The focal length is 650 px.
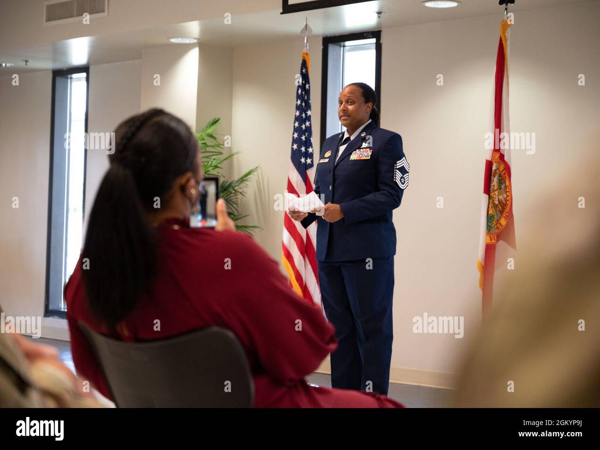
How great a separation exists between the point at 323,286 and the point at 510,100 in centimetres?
200

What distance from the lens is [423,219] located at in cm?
477

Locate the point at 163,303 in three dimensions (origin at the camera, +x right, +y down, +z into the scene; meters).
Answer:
(-0.25, 0.15, 1.21)

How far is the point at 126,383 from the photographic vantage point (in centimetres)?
130

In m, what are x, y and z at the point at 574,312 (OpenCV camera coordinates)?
(0.09, 0.03, 0.21)

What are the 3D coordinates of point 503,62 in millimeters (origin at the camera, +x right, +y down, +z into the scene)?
(1220, -977, 3908)

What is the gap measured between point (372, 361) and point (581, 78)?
2334 millimetres

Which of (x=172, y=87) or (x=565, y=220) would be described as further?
(x=172, y=87)

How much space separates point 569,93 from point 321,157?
5.81 feet

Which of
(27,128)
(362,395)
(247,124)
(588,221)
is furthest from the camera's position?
(27,128)

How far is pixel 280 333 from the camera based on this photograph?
4.13 ft

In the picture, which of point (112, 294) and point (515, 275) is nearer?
point (515, 275)

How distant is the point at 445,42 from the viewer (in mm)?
4658

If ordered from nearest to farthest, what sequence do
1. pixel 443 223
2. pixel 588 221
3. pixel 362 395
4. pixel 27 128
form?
pixel 588 221
pixel 362 395
pixel 443 223
pixel 27 128

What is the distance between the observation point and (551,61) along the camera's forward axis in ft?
14.0

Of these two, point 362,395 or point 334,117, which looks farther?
point 334,117

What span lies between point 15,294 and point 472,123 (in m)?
5.29

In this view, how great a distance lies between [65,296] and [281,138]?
4.12 m

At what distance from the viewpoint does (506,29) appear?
12.6 feet

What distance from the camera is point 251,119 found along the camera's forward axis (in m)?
5.59

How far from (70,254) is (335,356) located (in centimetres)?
450

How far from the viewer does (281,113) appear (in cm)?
541

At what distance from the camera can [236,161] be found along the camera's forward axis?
5.66 m
